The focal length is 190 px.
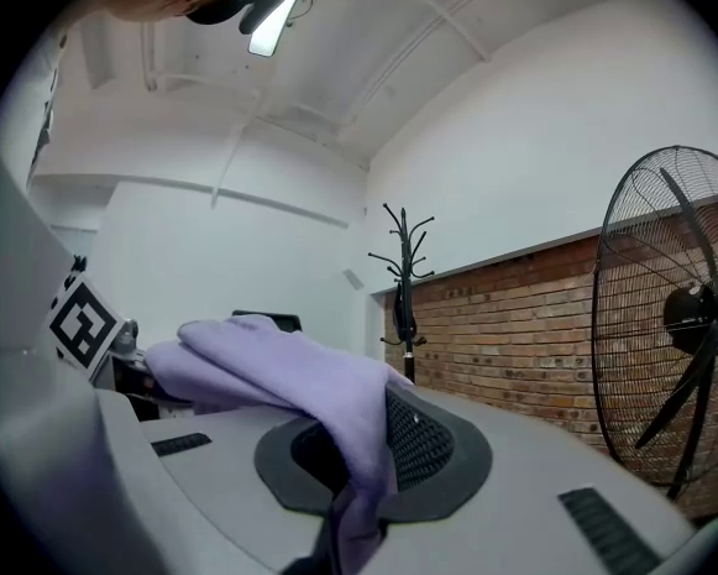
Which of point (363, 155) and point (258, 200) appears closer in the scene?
point (258, 200)

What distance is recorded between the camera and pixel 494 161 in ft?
2.445

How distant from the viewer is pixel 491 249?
76.5 centimetres

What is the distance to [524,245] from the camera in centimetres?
62.3

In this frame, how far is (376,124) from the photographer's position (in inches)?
61.96

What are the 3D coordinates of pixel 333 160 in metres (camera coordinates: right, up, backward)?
(-0.311, 1.428, -1.867)

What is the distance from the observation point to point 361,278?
5.466 ft

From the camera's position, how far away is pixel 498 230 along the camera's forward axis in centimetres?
73.4

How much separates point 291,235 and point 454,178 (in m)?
1.322

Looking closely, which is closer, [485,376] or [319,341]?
[485,376]

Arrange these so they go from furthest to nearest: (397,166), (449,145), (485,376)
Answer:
1. (397,166)
2. (449,145)
3. (485,376)

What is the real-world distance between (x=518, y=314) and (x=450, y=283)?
0.459 m

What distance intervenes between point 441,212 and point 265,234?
134.5 cm

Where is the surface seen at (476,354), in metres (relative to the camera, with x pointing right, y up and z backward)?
(0.644, -0.370, -0.877)

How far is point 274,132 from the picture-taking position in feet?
5.153

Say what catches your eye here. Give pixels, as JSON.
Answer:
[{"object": "garment", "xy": [295, 374]}]

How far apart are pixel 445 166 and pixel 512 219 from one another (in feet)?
2.104

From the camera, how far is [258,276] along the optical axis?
4.456ft
